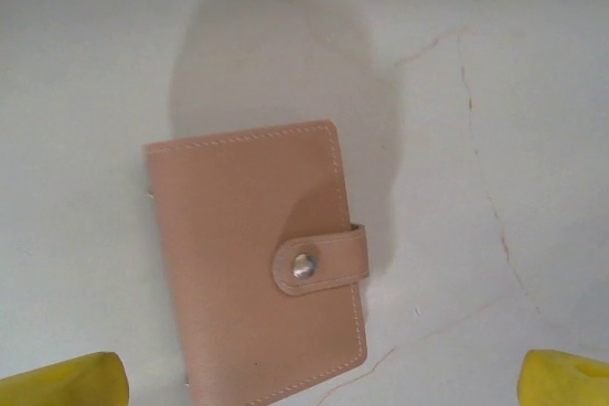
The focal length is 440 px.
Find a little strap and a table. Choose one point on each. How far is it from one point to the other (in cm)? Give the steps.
Little strap: pixel (320, 260), depth ≈ 16.6 cm
Table: pixel (557, 114), depth ≈ 22.7 cm
Difference in the image plane ≈ 14.4 cm
Depth difference = 22.7 − 16.6 = 6.1 cm
Distance = √(difference in the image plane² + depth difference²) = √(14.4² + 6.1²) = 15.6 cm
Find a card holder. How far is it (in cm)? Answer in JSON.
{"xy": [257, 268], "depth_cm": 16.1}
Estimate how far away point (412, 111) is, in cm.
19.9
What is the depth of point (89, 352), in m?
0.164
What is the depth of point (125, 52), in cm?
15.8
